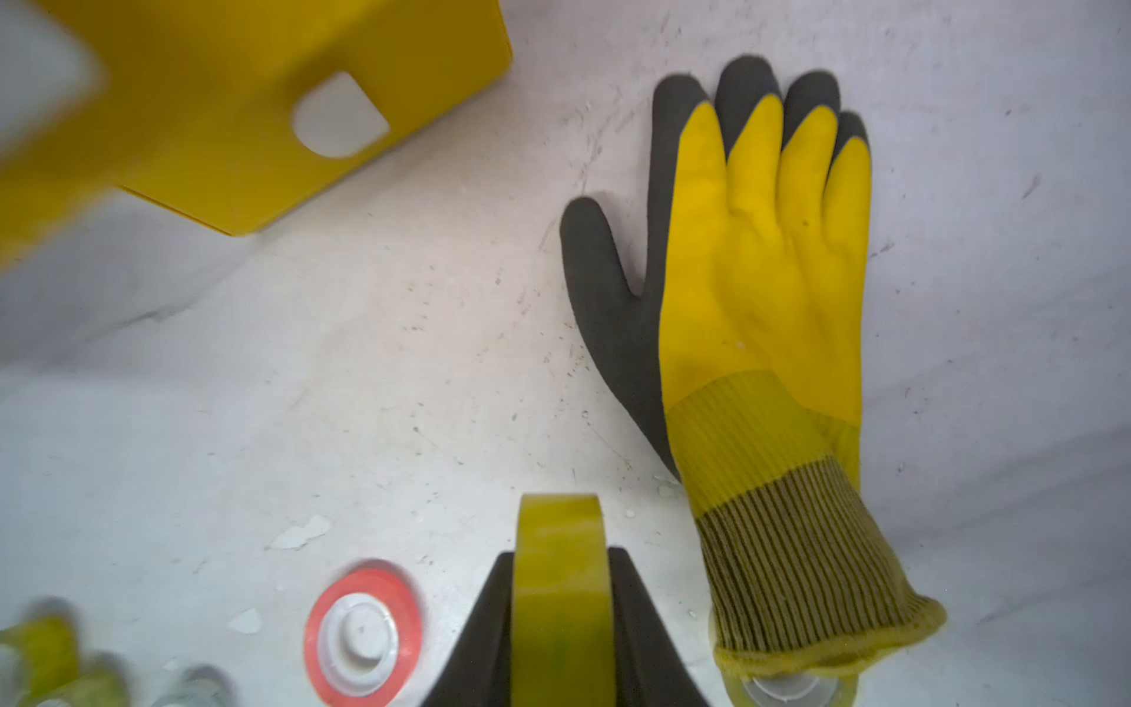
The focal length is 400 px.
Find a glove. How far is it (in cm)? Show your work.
Location: (728, 359)
Edges: (695, 80), (792, 671)
Apparent size = sqrt((792 - 695)^2 + (671 - 80)^2) = 599 px
True size: about 21.4 cm
Depth = focal length * true size / apparent size = 400 * 21.4 / 599 = 14.3 cm
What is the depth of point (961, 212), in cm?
18.0
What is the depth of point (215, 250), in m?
0.239
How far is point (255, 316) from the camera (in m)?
0.227
